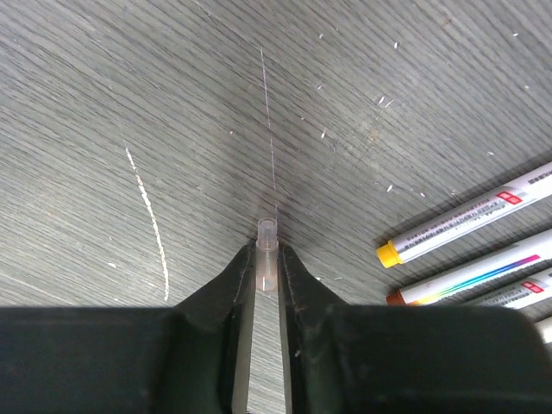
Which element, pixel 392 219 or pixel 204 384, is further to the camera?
pixel 392 219

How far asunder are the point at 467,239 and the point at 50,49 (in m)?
0.171

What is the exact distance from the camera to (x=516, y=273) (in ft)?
0.496

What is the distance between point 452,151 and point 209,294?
0.324 feet

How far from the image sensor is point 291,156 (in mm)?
126

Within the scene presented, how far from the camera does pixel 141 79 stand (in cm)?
11.3

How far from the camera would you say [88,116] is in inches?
4.76

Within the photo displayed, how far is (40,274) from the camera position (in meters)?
0.163

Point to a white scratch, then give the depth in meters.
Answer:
(153, 221), 0.144 meters

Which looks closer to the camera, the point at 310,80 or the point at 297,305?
the point at 297,305

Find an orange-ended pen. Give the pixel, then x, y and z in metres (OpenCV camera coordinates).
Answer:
(483, 277), at (0.088, 0.028, 0.139)

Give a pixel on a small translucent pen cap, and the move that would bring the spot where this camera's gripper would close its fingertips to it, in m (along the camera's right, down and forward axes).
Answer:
(266,249), offset (0.000, -0.002, -0.007)

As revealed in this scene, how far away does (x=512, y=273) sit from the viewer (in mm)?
151

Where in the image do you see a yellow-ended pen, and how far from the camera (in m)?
(465, 226), 0.128 m

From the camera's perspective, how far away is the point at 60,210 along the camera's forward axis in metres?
0.143

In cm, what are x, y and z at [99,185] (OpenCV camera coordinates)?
(-6.9, -1.0, 13.6)

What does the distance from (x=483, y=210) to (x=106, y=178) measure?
145 millimetres

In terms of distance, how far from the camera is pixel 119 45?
108 millimetres

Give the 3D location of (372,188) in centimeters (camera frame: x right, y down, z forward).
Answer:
(3.9, -0.9, 13.1)

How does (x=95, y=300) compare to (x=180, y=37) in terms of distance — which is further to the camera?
(x=95, y=300)

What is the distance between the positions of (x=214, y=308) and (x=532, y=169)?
0.126 m
